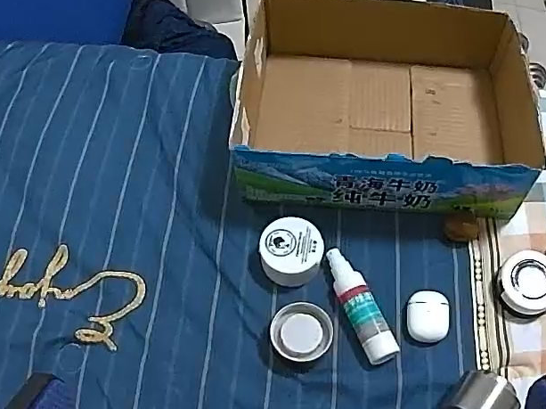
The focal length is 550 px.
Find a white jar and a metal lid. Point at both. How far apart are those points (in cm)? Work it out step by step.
White jar: at (291, 248), depth: about 56.5 cm
Metal lid: at (304, 332), depth: about 53.8 cm
Gap in the image plane: about 8.4 cm
Depth gap = 56.5 - 53.8 = 2.7 cm
Total distance = sqrt(gap in the image plane^2 + depth gap^2) = sqrt(8.4^2 + 2.7^2) = 8.8 cm
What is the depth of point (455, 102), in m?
0.69
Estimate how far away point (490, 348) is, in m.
0.54
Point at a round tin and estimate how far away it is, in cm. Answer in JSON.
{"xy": [530, 283], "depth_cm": 56.0}
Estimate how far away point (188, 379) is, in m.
0.53
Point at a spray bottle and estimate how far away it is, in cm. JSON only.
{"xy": [363, 305], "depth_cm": 54.2}
